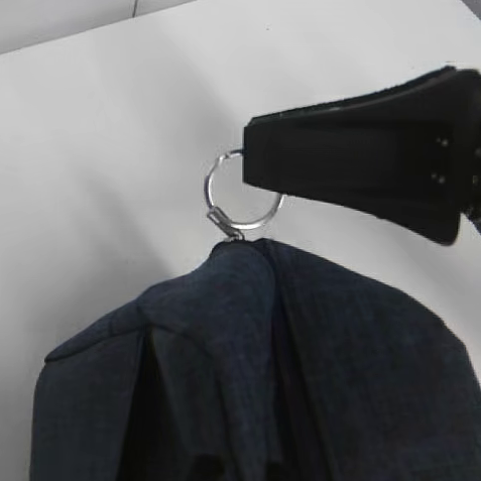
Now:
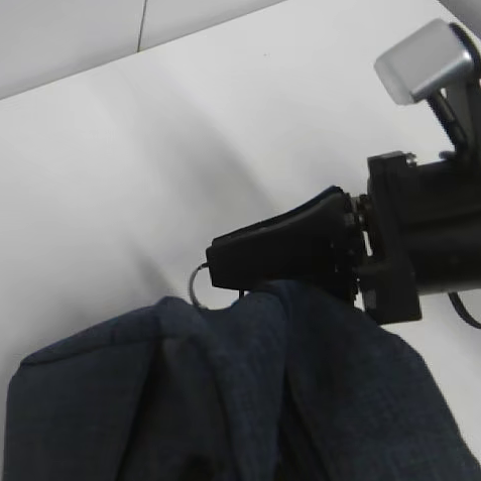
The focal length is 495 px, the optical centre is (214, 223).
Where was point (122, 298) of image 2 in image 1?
[104, 288]
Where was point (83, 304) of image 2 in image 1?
[61, 292]
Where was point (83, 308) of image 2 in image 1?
[61, 296]
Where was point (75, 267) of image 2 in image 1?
[53, 253]
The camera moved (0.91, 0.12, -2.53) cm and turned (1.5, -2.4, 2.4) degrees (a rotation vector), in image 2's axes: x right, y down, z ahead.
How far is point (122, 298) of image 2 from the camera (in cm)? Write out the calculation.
In image 1: (104, 288)
Lens distortion: small
Without the rotation = (104, 288) rotated by (-1.5, 2.4, -2.4) degrees = (128, 305)
Shift in y = 305 - 298 = 7 px, too small to triangulate
Depth by eye ≈ 39.7 cm
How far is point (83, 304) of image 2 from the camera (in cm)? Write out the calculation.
In image 1: (61, 292)
Lens distortion: small
Without the rotation = (61, 292) rotated by (-1.5, 2.4, -2.4) degrees = (86, 310)
Shift in y = 310 - 304 = 6 px, too small to triangulate
Depth by eye ≈ 38.7 cm
